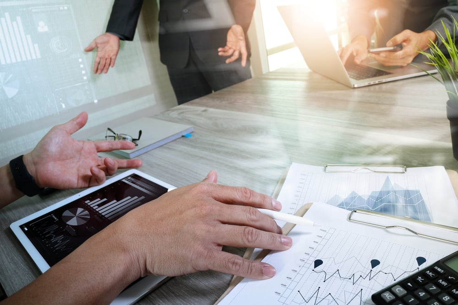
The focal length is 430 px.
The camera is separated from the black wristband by 62.5 centimetres.
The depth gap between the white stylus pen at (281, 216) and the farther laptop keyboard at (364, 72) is 43.6 centimetres.
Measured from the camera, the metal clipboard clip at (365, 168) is 55.8 centimetres away.
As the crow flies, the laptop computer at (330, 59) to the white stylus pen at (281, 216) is 47.7 centimetres.
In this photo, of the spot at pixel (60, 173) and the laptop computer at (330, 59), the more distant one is the laptop computer at (330, 59).
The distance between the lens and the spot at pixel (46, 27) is 100.5 centimetres.
